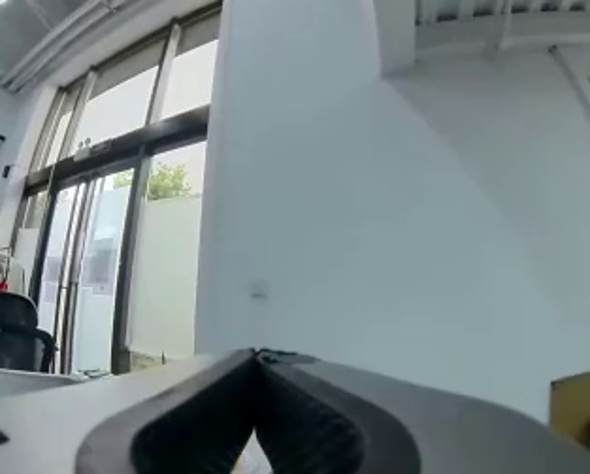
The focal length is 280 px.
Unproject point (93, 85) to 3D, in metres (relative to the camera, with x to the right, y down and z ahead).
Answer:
(-2.971, -2.231, 3.226)

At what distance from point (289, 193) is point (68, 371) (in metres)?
2.667

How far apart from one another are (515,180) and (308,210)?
3.335ft

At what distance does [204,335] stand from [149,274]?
35.77 inches

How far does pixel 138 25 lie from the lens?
9.287 feet

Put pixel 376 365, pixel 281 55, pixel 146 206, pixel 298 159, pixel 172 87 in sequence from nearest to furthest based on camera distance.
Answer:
pixel 376 365, pixel 298 159, pixel 281 55, pixel 146 206, pixel 172 87

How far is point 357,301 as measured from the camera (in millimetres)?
1281

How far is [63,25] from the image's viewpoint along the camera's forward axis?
2.630 meters

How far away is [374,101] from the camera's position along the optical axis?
4.823ft

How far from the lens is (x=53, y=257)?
251.0cm

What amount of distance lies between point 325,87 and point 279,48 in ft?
1.857

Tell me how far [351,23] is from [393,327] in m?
1.879

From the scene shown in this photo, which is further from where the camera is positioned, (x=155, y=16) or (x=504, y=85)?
(x=155, y=16)

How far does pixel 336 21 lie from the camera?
1684 millimetres

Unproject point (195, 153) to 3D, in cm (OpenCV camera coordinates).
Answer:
(-82.8, -69.1, 220.3)

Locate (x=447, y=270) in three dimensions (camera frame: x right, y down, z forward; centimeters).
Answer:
(66.6, 15.4, 119.6)

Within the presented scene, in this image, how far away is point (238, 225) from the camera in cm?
154.9

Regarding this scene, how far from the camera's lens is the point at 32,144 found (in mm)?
3213

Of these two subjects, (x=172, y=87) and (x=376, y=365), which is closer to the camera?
(x=376, y=365)

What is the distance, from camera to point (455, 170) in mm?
1270

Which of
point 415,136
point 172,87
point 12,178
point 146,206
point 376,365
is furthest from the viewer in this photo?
point 12,178

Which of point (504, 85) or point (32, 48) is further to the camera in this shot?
point (32, 48)

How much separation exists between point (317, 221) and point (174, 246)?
1.210 m
